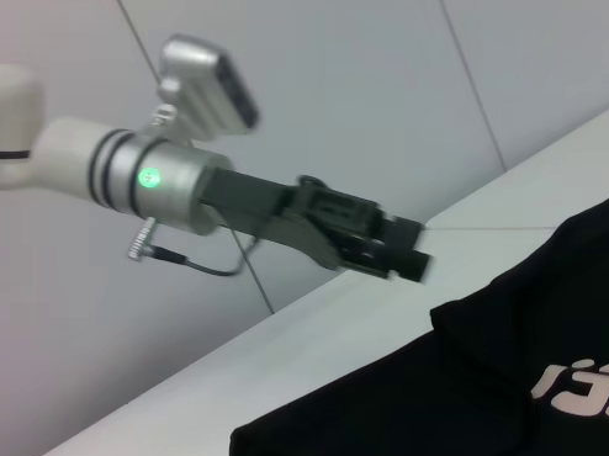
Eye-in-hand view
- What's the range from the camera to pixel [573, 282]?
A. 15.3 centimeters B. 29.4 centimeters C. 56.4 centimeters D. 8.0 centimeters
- C.
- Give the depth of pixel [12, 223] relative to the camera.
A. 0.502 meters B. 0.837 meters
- B.
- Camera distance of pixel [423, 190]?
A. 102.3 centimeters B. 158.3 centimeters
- A.
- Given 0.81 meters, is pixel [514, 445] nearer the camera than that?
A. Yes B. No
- A.
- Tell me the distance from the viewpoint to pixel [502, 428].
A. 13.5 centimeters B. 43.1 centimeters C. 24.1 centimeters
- B.
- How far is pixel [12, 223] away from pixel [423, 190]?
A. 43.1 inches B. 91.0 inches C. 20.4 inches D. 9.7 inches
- C.
